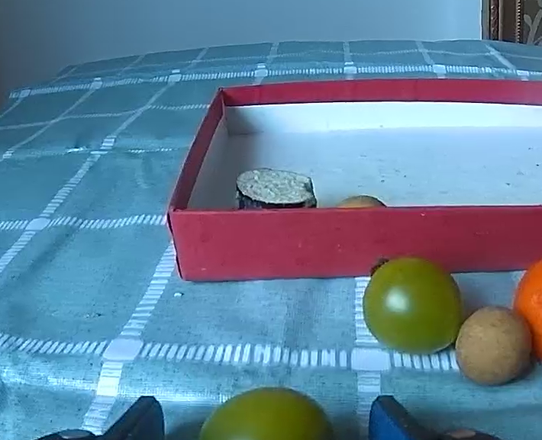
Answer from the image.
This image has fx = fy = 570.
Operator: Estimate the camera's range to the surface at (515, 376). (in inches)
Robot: 6.8
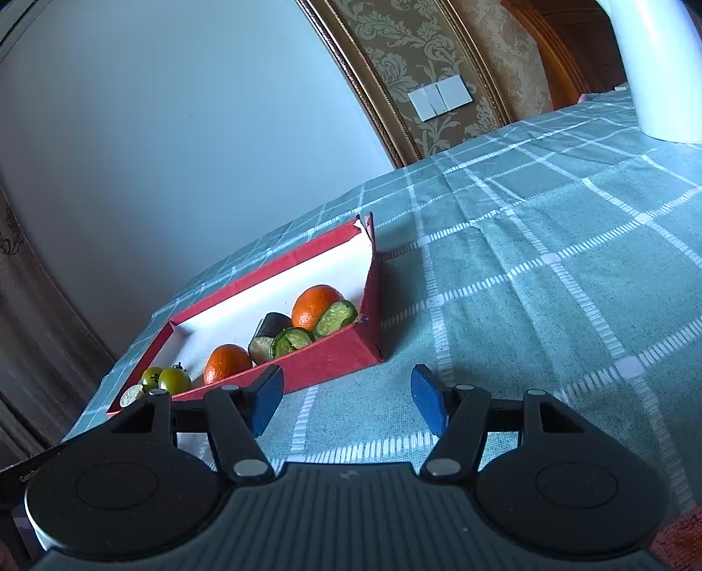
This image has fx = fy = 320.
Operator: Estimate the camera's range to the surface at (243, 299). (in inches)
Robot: 15.6
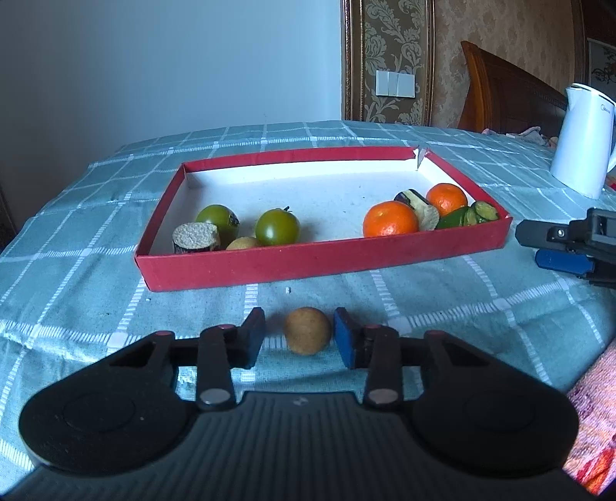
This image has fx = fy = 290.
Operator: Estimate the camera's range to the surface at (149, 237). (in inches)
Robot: 7.8
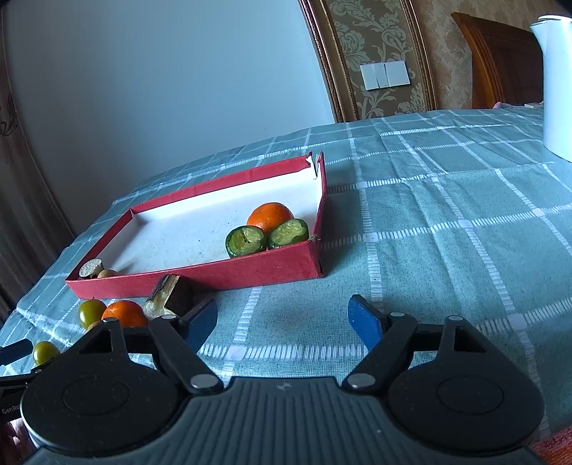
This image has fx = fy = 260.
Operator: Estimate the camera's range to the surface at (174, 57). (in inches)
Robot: 27.6
